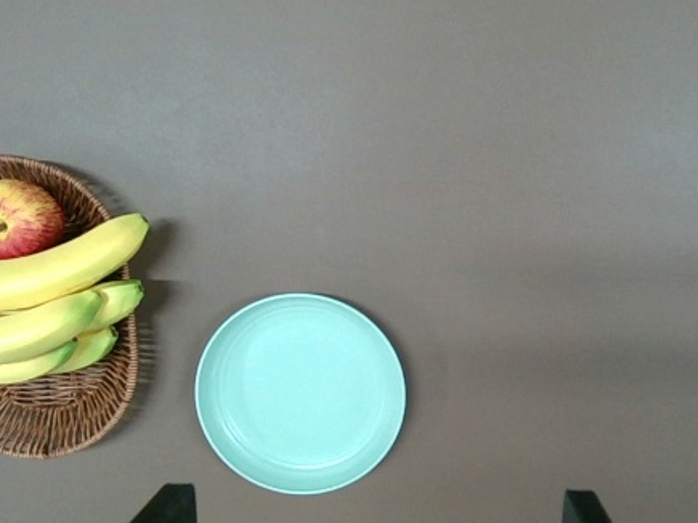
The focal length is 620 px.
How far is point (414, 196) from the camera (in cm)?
58.9
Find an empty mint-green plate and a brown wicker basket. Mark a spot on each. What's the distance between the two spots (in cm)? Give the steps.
Empty mint-green plate: at (300, 393), depth ≈ 60.9 cm
Brown wicker basket: at (23, 411), depth ≈ 59.8 cm
Offset in the image plane ≈ 26.9 cm
Depth offset = 60.9 - 59.8 = 1.1 cm
Distance = √(offset in the image plane² + depth offset²) = √(26.9² + 1.1²) = 26.9 cm
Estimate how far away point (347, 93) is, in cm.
57.1
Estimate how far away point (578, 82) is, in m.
0.576
